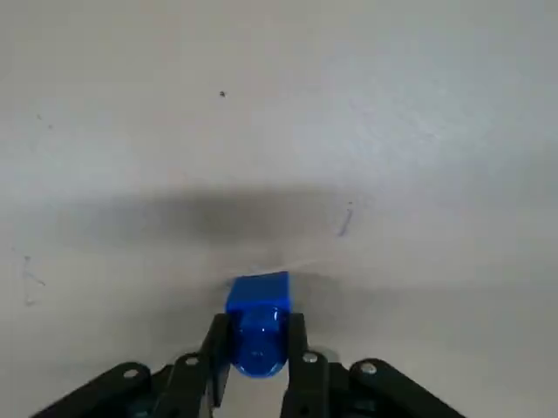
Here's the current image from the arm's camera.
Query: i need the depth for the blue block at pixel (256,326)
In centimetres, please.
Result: Estimated at 14.2 centimetres.
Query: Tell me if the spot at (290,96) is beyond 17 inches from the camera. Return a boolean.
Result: False
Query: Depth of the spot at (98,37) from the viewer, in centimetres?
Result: About 18.8 centimetres.
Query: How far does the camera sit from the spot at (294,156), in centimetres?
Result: Maybe 18.8 centimetres.
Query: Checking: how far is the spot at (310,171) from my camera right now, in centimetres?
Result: It's 18.9 centimetres away.
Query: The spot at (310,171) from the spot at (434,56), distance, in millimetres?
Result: Looks like 90 millimetres.
